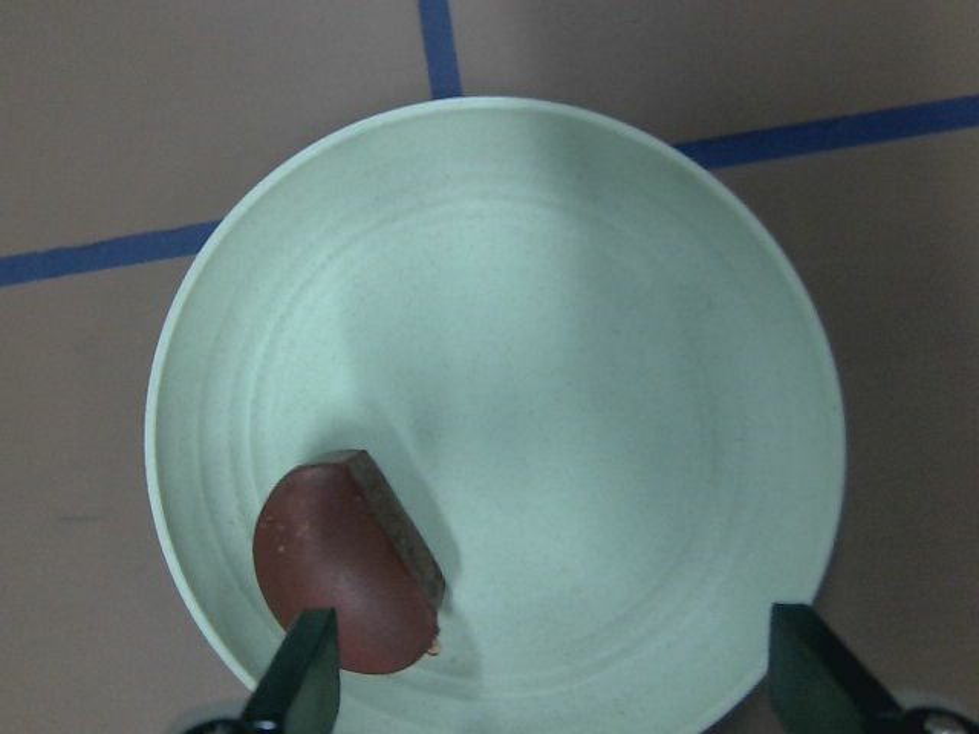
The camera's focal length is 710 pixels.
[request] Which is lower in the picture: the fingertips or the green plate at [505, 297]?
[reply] In the picture, the fingertips appear lower than the green plate at [505, 297].
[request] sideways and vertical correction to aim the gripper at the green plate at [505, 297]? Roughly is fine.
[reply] 1 centimeter to the left and 7 centimeters up, roughly.
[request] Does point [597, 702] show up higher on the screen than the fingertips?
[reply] No.
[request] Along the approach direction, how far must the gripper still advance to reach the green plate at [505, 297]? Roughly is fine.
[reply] Approximately 7 centimeters.
